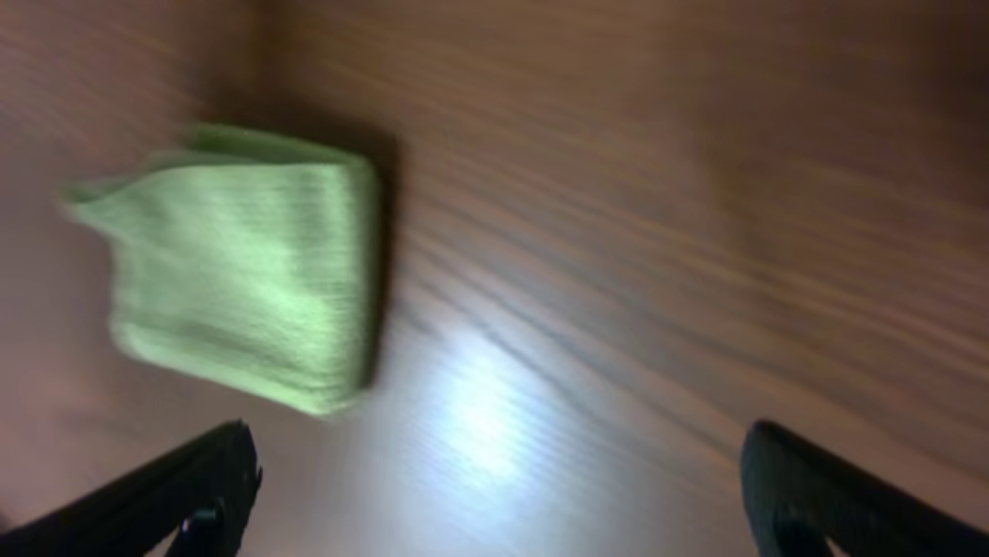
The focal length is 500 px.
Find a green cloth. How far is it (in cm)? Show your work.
Pixel: (238, 229)
Edge pixels: (197, 376), (250, 131)
Apparent size = √((250 - 197)² + (376 - 131)²) = 251 px
Real size ≈ 13.8 cm
Depth = focal length × real size / apparent size = 500 × 13.8 / 251 = 27.5 cm
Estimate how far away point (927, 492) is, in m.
0.17
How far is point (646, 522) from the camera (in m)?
0.21
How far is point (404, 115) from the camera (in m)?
0.24
